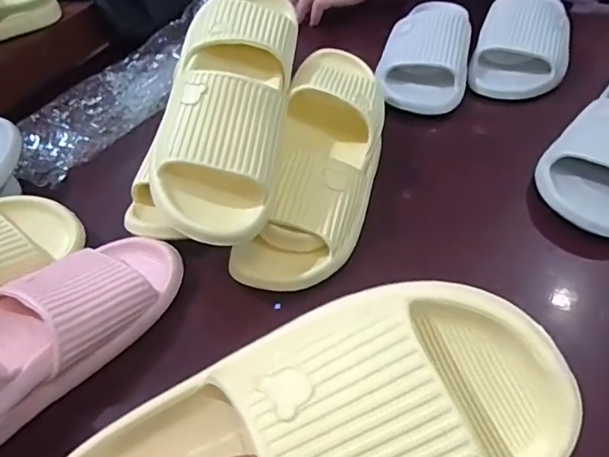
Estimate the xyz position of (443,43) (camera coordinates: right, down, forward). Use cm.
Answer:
(16.8, -22.5, 63.7)

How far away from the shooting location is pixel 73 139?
59.1cm

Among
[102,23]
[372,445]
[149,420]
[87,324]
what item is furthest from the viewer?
[102,23]

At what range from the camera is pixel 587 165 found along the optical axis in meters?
0.50

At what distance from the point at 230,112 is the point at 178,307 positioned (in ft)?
0.55

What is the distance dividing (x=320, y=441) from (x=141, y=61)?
24.42 inches

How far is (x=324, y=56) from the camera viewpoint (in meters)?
0.58

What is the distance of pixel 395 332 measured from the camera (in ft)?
0.75

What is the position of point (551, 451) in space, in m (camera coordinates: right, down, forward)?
(0.103, 0.094, 0.227)

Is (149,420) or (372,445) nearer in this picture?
(372,445)

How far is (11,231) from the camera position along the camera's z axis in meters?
0.45

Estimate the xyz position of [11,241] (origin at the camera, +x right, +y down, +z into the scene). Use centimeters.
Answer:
(-25.1, 1.1, 43.9)

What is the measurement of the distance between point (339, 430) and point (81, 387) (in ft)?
0.88

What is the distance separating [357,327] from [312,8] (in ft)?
2.11

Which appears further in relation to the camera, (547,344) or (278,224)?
(278,224)

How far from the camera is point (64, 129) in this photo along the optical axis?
59.2 cm

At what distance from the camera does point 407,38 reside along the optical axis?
65.0 cm

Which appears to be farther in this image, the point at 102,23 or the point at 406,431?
the point at 102,23

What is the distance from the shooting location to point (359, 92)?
0.51 meters

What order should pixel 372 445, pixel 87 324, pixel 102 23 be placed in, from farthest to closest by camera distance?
pixel 102 23, pixel 87 324, pixel 372 445

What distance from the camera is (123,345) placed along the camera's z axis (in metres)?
0.41

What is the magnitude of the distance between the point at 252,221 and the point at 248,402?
0.713ft

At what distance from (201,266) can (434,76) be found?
1.294 ft
